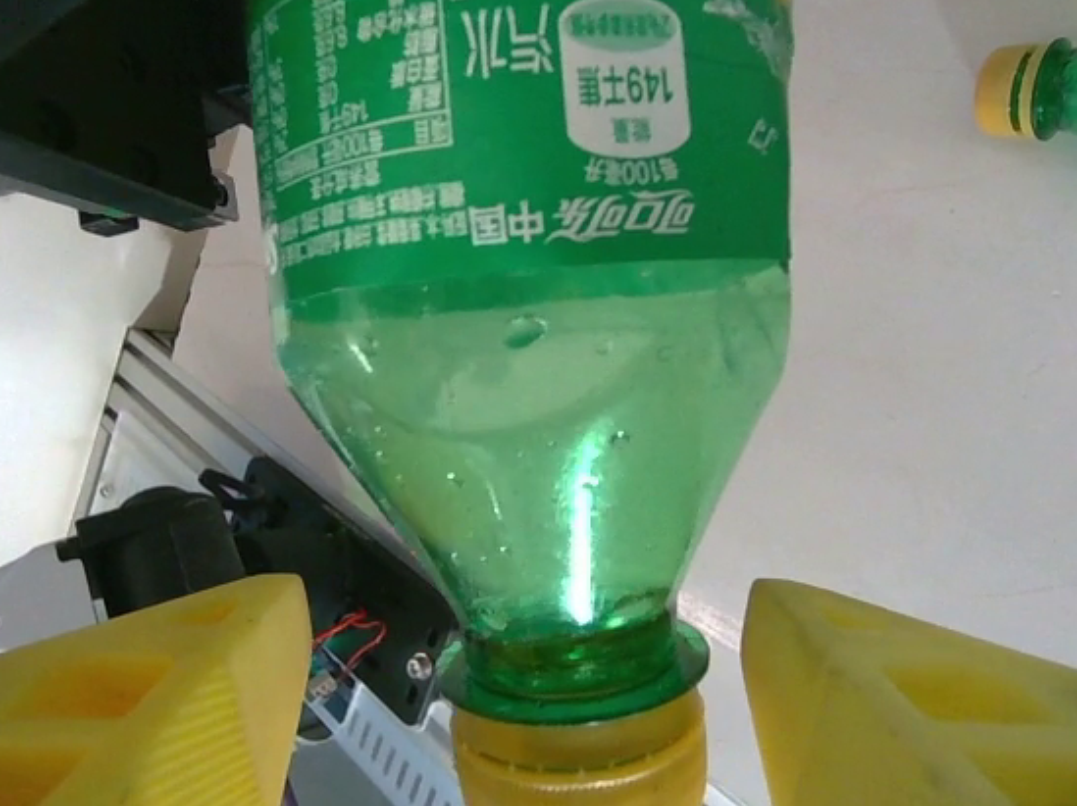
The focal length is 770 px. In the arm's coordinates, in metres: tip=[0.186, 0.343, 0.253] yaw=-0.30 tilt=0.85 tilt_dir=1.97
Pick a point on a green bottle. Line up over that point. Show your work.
Green bottle: at (520, 259)
Where the gripper would land: (527, 614)
Offset right in the picture: about 0.017 m
Offset up in the picture: about 0.037 m
Picture right, in the arm's axes = (cos(yaw), sin(yaw)) = (cos(-0.30), sin(-0.30)) = (0.955, -0.296)
Picture up, in the arm's axes = (-sin(yaw), cos(yaw)) = (0.296, 0.955)
Move = offset right * picture right + offset up * picture up = 0.017 * (0.955, -0.296) + 0.037 * (0.296, 0.955) = (0.027, 0.030) m
Goal = tip + move = (0.186, 0.343) + (0.027, 0.030) = (0.213, 0.373) m
Length of the move = sqrt(0.027^2 + 0.030^2) = 0.040 m
Lined up before the move (within 0.02 m)? 0.040 >= 0.02, so no
